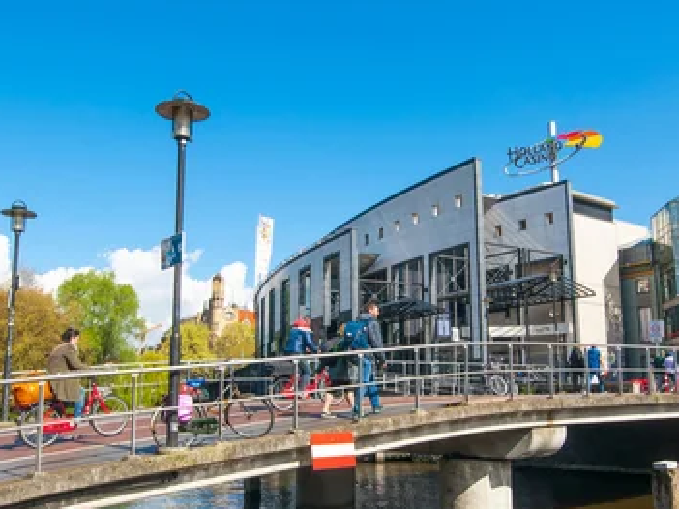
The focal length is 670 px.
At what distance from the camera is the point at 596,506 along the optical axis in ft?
56.0

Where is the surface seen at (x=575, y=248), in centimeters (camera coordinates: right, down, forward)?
(1309, -28, 3725)

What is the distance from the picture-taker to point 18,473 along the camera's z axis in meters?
7.42

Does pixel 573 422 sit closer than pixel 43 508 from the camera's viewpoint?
No

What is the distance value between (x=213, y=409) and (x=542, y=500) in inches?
452

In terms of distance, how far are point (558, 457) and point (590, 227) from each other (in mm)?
19173

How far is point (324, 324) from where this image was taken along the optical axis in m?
44.0

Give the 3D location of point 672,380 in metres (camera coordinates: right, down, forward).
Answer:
(12.35, 4.68, 24.65)

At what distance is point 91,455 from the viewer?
27.6 ft

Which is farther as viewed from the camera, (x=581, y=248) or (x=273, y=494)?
(x=581, y=248)

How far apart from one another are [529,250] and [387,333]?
9.99 metres

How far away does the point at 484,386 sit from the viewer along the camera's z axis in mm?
15533

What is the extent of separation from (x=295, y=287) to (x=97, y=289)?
2837cm

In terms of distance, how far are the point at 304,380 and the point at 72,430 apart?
433 cm

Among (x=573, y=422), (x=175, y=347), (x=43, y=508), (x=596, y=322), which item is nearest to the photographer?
(x=43, y=508)

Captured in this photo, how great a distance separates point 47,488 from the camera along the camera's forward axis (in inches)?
277

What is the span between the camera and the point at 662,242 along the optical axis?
3976 centimetres

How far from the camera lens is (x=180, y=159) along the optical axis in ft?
30.5

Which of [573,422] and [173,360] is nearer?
[173,360]

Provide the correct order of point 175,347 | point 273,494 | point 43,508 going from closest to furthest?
point 43,508 → point 175,347 → point 273,494

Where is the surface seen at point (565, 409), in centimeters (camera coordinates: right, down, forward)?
(457, 313, 1340)

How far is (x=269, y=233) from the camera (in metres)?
59.5

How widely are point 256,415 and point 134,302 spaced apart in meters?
62.4
